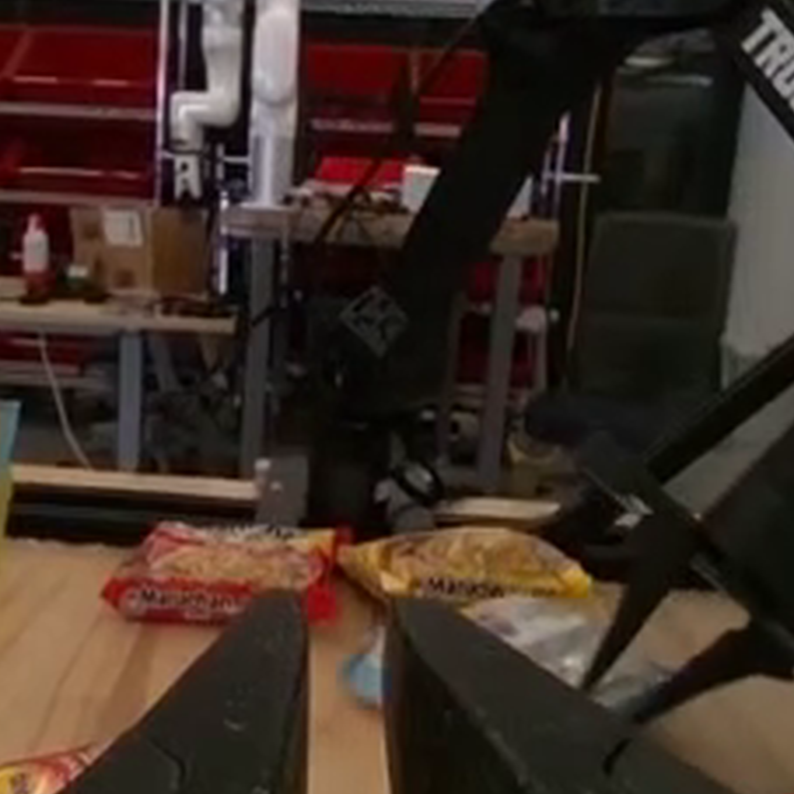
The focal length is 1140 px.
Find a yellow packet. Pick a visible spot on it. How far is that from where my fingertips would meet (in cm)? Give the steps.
Where the fingertips would meet: at (365, 655), depth ≈ 11.0 cm
Yellow packet: at (466, 564), depth ≈ 64.8 cm
Forward = object depth - fingertip depth = 64.8 - 11.0 = 53.8 cm
Right of the fingertips ≈ 10.8 cm
Down from the fingertips ≈ 4.2 cm
Total distance = √(forward² + right² + down²) = √(53.8² + 10.8² + 4.2²) = 55.0 cm
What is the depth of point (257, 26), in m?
2.66
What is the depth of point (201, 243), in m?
2.93
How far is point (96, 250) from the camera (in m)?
3.04
